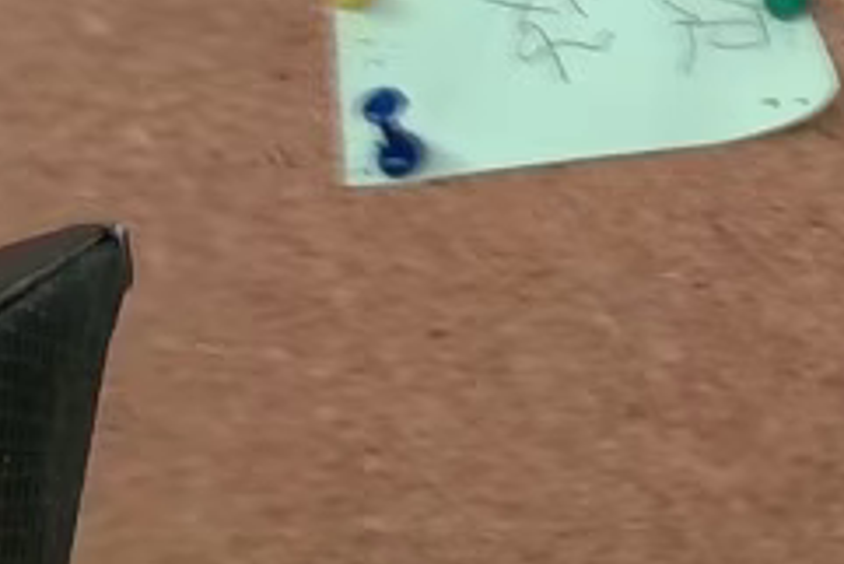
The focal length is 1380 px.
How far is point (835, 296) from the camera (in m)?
0.186
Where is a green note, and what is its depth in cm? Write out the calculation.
Position in the image: (576, 43)
Edges: (330, 63), (814, 11)
Size in pixels = sqrt((814 - 330)^2 + (63 - 11)^2) = 487 px
Real size: about 7.7 cm
Distance from the camera = focal length * real size / size in pixels = 1380 * 7.7 / 487 = 21.8 cm
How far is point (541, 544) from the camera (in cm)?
16.6
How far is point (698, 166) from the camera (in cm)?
20.1
